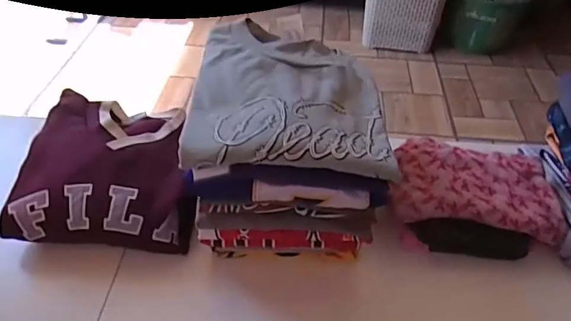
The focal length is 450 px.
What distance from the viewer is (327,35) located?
8.342 ft

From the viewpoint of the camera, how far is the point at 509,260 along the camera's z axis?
64.4 centimetres

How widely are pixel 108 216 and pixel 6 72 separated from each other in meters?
1.744

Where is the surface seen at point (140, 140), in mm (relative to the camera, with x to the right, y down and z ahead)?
(-217, -31, 681)

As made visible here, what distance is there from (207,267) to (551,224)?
1.575 feet

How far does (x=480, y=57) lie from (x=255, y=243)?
6.802 feet

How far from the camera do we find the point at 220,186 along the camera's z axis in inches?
20.27

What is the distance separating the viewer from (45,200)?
1.999ft

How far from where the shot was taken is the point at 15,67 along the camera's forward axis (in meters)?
2.019

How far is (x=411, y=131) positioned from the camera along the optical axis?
194.8 centimetres

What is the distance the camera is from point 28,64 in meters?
2.075

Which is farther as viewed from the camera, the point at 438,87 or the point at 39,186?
the point at 438,87

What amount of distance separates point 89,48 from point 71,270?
6.258 ft

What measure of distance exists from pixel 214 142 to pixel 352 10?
2.464 metres

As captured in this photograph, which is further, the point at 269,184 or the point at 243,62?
the point at 243,62

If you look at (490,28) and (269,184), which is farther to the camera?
(490,28)

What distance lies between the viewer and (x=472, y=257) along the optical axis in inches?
25.71

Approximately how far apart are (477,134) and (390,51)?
2.527 ft

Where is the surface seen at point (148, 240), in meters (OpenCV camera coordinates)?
(-0.184, 0.108, 0.610)

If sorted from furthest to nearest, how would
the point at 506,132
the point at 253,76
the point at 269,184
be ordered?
the point at 506,132
the point at 253,76
the point at 269,184

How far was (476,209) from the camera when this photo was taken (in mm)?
607

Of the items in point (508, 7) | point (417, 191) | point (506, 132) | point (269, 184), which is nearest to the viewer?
point (269, 184)

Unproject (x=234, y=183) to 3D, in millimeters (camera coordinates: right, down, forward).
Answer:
(-57, 26, 510)
